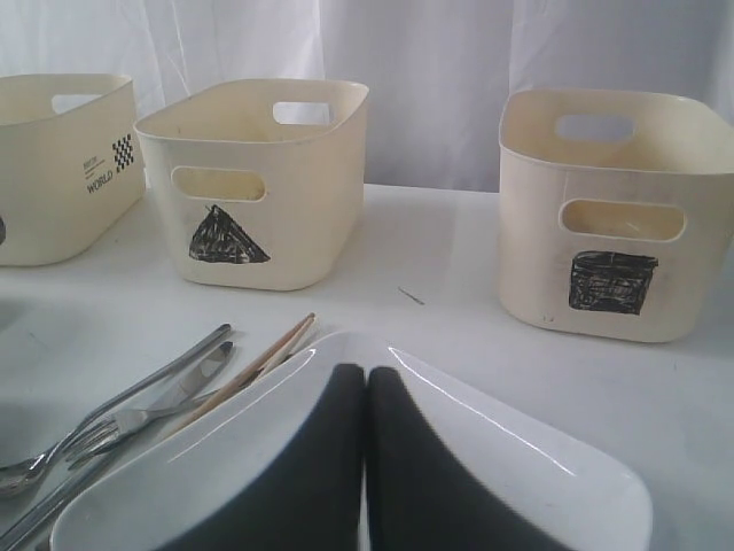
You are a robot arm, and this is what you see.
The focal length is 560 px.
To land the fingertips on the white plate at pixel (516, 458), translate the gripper 9.2 cm to the right, 15.7 cm down and 17.3 cm forward.
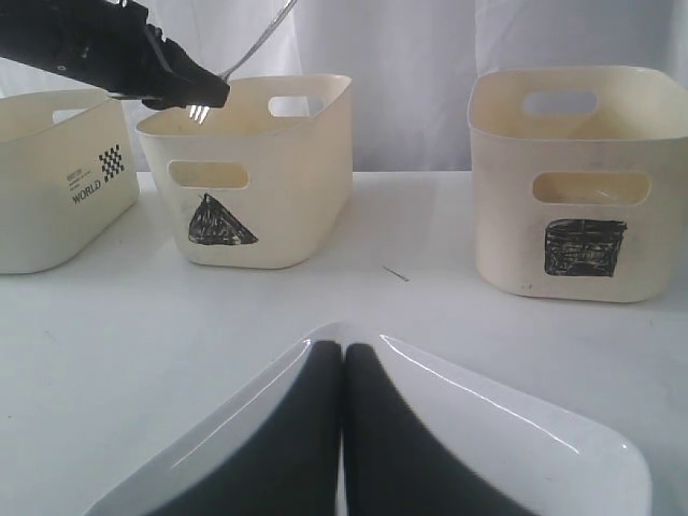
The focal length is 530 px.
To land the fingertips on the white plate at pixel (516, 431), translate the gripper 11.4 cm to the right, 16.6 cm down and 17.5 cm forward.
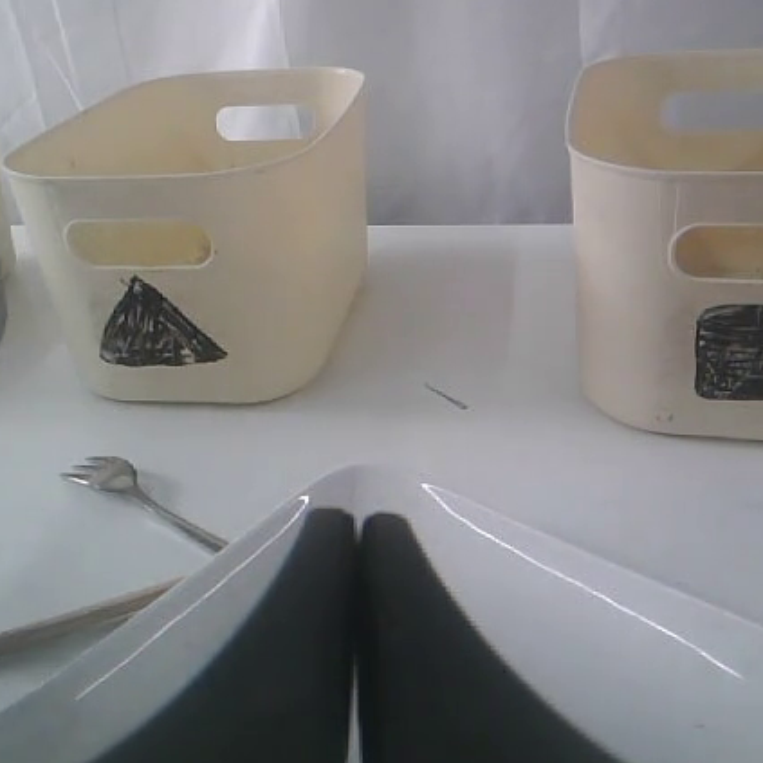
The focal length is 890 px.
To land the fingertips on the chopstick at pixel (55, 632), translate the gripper 12.9 cm to the left, 18.7 cm down and 22.1 cm forward.
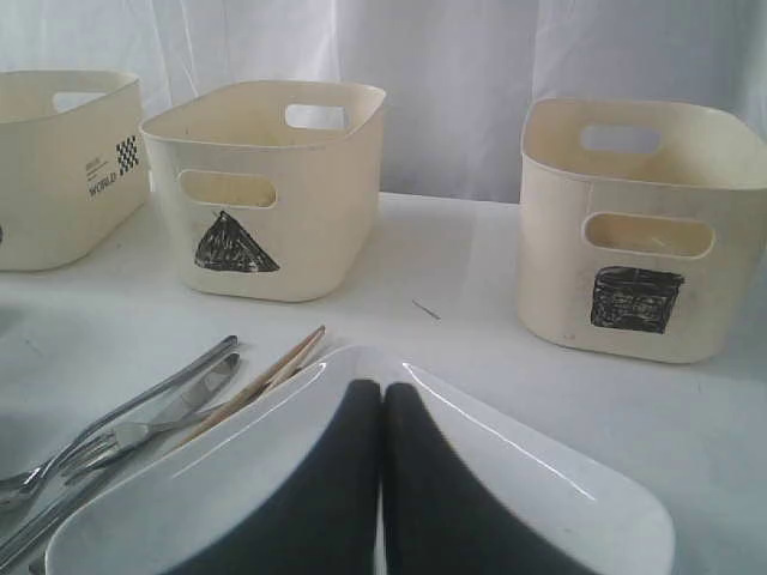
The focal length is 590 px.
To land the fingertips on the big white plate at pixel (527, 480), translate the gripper 8.6 cm to the right, 15.9 cm down and 17.4 cm forward.
